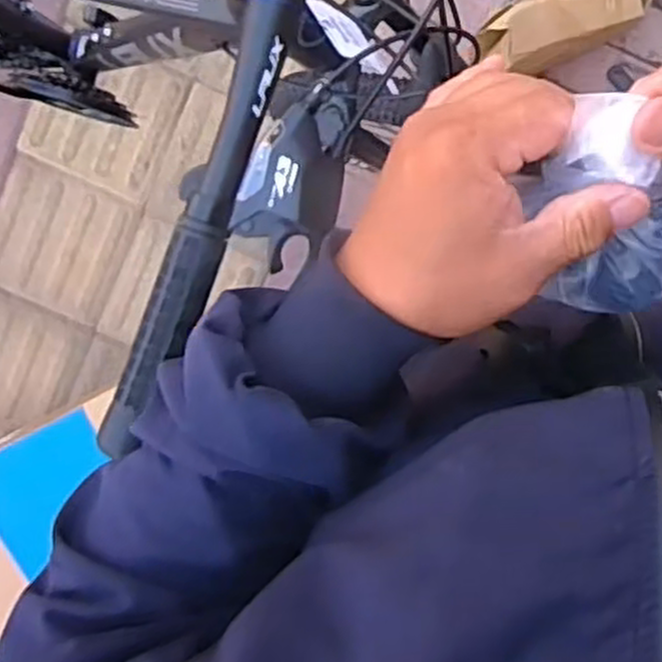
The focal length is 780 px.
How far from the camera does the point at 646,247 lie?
32.3 centimetres

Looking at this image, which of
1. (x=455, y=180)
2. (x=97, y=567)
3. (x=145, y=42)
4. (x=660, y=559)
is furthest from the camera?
(x=145, y=42)

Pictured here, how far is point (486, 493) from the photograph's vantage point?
0.255m

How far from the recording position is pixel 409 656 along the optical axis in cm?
22.9

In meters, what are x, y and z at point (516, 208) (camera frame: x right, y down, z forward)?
(0.076, -0.050, 0.310)

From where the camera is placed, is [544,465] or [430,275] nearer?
[544,465]

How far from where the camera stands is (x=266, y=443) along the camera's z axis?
0.327 m

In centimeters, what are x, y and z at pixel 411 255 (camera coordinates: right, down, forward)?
(3.3, -3.0, 30.6)

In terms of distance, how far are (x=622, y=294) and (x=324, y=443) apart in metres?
0.147

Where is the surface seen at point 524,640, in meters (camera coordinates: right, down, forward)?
(0.056, 0.089, 0.223)

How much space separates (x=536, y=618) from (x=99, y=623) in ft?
0.660

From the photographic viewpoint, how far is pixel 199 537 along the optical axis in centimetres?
35.7

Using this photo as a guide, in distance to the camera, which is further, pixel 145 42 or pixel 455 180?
pixel 145 42

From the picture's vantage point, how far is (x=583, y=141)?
29.9cm

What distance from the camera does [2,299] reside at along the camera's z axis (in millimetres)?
1511

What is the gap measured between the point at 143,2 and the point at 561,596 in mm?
562

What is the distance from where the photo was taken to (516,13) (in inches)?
44.77

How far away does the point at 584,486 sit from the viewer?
0.805ft

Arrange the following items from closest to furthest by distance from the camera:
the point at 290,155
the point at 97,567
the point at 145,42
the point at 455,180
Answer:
the point at 455,180
the point at 97,567
the point at 290,155
the point at 145,42

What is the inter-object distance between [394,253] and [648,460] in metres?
0.125

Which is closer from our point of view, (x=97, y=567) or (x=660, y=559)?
(x=660, y=559)

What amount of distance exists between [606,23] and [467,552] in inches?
46.79

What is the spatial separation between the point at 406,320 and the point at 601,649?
0.466 feet
